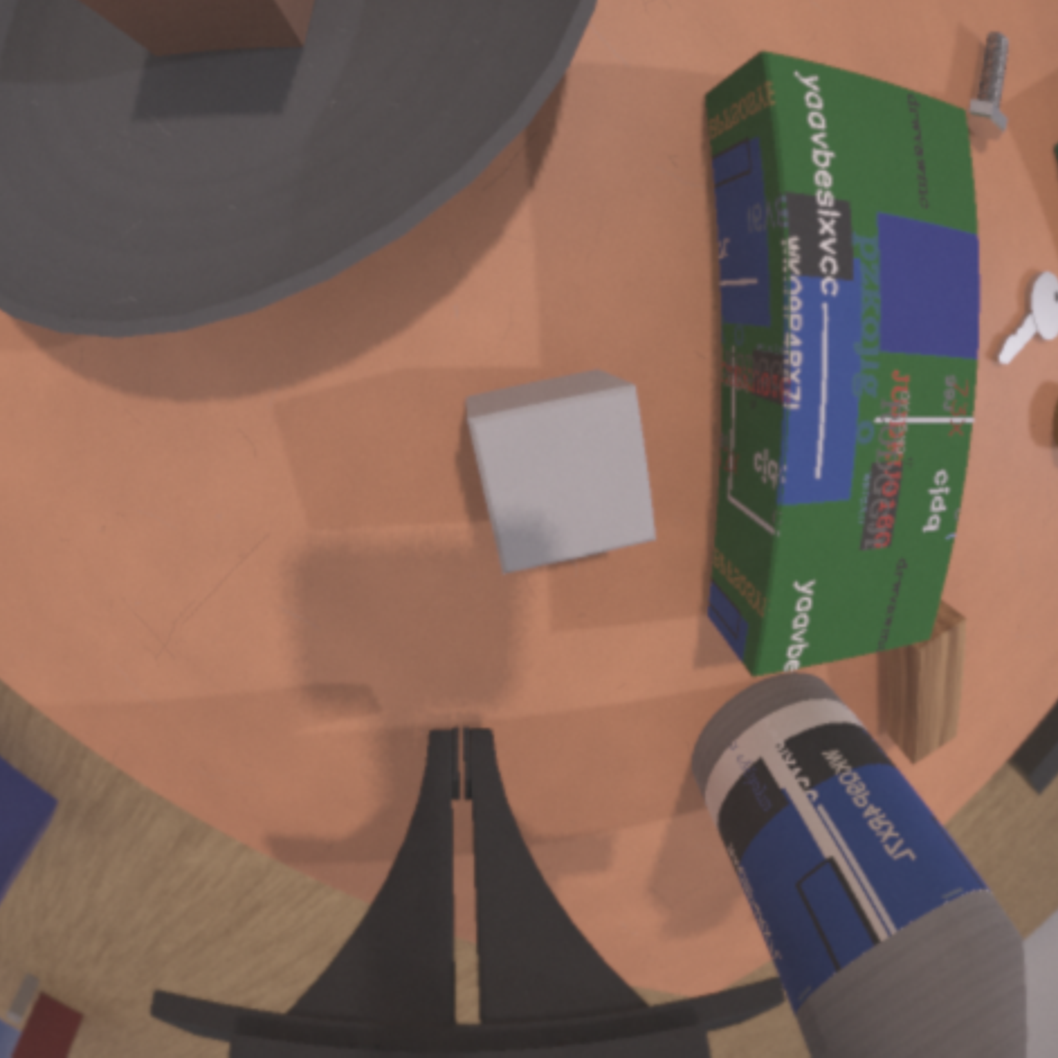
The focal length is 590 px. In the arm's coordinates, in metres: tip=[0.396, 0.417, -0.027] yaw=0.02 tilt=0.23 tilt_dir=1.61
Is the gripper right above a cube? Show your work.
Cube: pixel (562, 468)
Spot straight below the gripper: (460, 689)
Gap right in the image ~ 0.020 m
Gap up in the image ~ 0.072 m
Image right, in the arm's axes = (cos(yaw), sin(yaw)) = (cos(0.02), sin(0.02)) = (1.000, 0.020)
Image up, in the arm's axes = (-sin(yaw), cos(yaw)) = (-0.020, 1.000)
Move = gap right * image right + gap up * image up = 0.020 * (1.000, 0.020) + 0.072 * (-0.020, 1.000) = (0.019, 0.072) m
Goal = tip + move = (0.396, 0.417) + (0.019, 0.072) = (0.415, 0.489) m
Length of the move = sqrt(0.019**2 + 0.072**2) = 0.074 m
Lined up (within 0.02 m)? 0.074 >= 0.02, so no
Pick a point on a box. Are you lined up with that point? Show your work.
Box: pixel (838, 358)
Spot straight below the gripper: (460, 689)
Gap right in the image ~ 0.077 m
Gap up in the image ~ 0.094 m
Image right, in the arm's axes = (cos(yaw), sin(yaw)) = (cos(0.02), sin(0.02)) = (1.000, 0.020)
Image up, in the arm's axes = (-sin(yaw), cos(yaw)) = (-0.020, 1.000)
Move = gap right * image right + gap up * image up = 0.077 * (1.000, 0.020) + 0.094 * (-0.020, 1.000) = (0.075, 0.096) m
Goal = tip + move = (0.396, 0.417) + (0.075, 0.096) = (0.471, 0.513) m
Length of the move = sqrt(0.075**2 + 0.096**2) = 0.122 m
Lined up (within 0.02 m)? 0.122 >= 0.02, so no
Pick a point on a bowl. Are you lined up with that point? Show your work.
Bowl: pixel (207, 144)
Spot straight below the gripper: (460, 689)
Gap right in the image ~ -0.055 m
Gap up in the image ~ 0.143 m
Image right, in the arm's axes = (cos(yaw), sin(yaw)) = (cos(0.02), sin(0.02)) = (1.000, 0.020)
Image up, in the arm's axes = (-sin(yaw), cos(yaw)) = (-0.020, 1.000)
Move = gap right * image right + gap up * image up = -0.055 * (1.000, 0.020) + 0.143 * (-0.020, 1.000) = (-0.058, 0.142) m
Goal = tip + move = (0.396, 0.417) + (-0.058, 0.142) = (0.338, 0.559) m
Length of the move = sqrt((-0.058)**2 + 0.142**2) = 0.153 m
Lined up (within 0.02 m)? 0.153 >= 0.02, so no
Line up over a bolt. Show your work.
Bolt: pixel (987, 104)
Spot straight below the gripper: (460, 689)
Gap right in the image ~ 0.152 m
Gap up in the image ~ 0.177 m
Image right, in the arm's axes = (cos(yaw), sin(yaw)) = (cos(0.02), sin(0.02)) = (1.000, 0.020)
Image up, in the arm's axes = (-sin(yaw), cos(yaw)) = (-0.020, 1.000)
Move = gap right * image right + gap up * image up = 0.152 * (1.000, 0.020) + 0.177 * (-0.020, 1.000) = (0.148, 0.180) m
Goal = tip + move = (0.396, 0.417) + (0.148, 0.180) = (0.544, 0.597) m
Length of the move = sqrt(0.148**2 + 0.180**2) = 0.233 m
Lined up before the move (within 0.02 m)? 0.233 >= 0.02, so no
